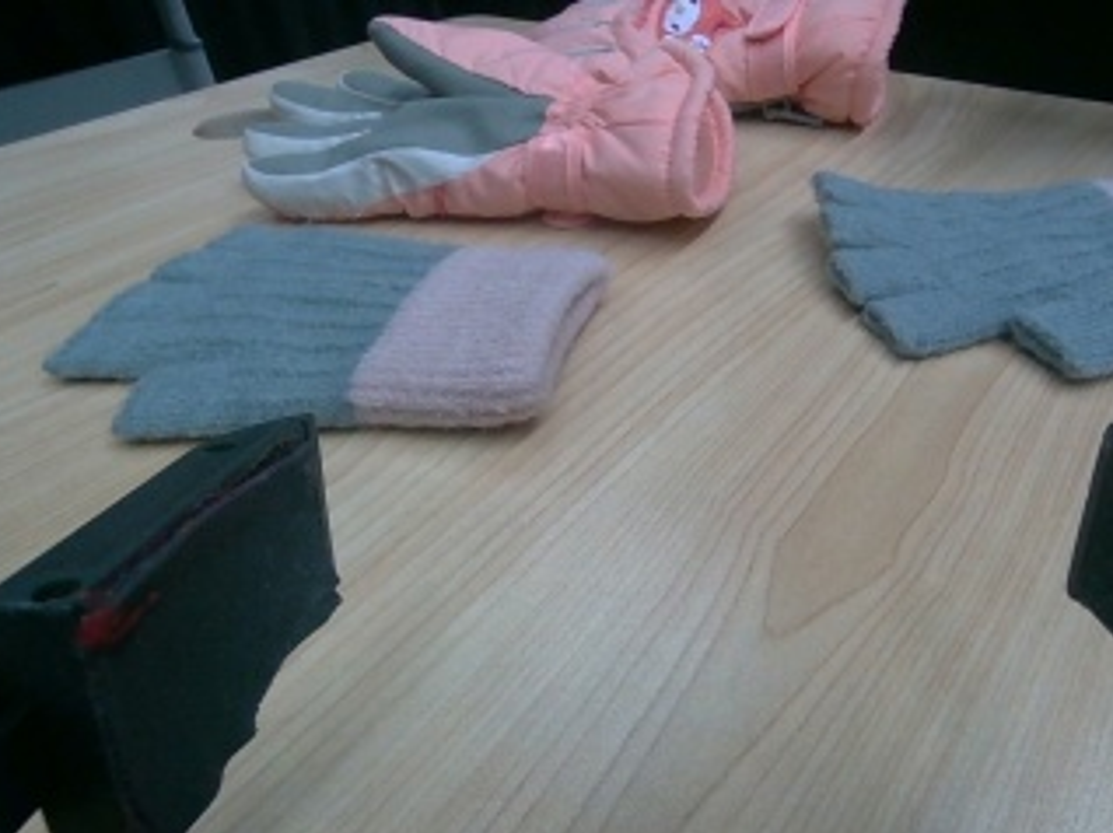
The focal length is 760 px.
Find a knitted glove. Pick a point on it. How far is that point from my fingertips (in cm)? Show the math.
Where the fingertips would meet: at (694, 471), depth ~ 11.4 cm
Knitted glove: at (348, 327), depth ~ 22.5 cm
Forward = object depth - fingertip depth = 22.5 - 11.4 = 11.1 cm
Right of the fingertips ~ -9.3 cm
Down from the fingertips ~ -3.5 cm
Distance = sqrt(forward**2 + right**2 + down**2) = sqrt(11.1**2 + (-9.3)**2 + (-3.5)**2) = 14.9 cm
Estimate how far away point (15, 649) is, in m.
0.056
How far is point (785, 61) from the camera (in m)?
0.343
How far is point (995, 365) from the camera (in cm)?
21.4
